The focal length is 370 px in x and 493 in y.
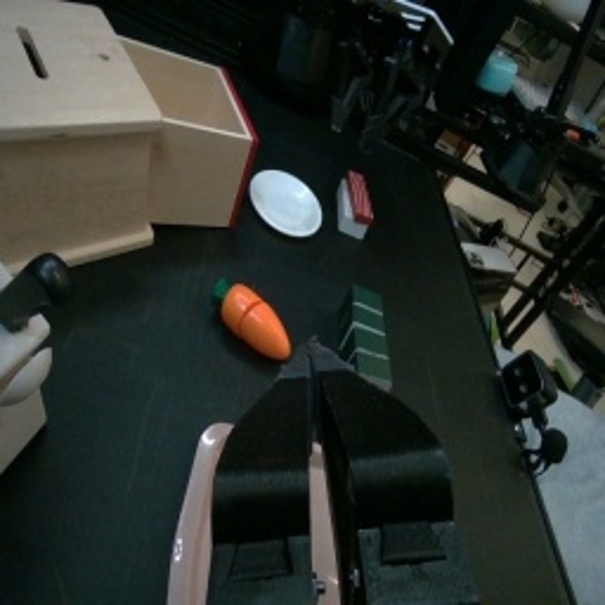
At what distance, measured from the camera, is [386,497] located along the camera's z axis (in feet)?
0.237

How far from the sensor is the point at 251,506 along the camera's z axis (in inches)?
2.76

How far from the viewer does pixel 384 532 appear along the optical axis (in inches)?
2.83

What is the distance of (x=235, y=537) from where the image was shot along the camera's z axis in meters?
0.070

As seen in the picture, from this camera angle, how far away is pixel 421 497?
2.85 inches

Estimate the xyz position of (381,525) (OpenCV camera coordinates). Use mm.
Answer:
(15, 32, 72)

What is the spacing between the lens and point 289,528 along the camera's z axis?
2.76 inches

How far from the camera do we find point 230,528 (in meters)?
0.069

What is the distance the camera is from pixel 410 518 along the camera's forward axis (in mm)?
72

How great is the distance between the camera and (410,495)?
7.2cm
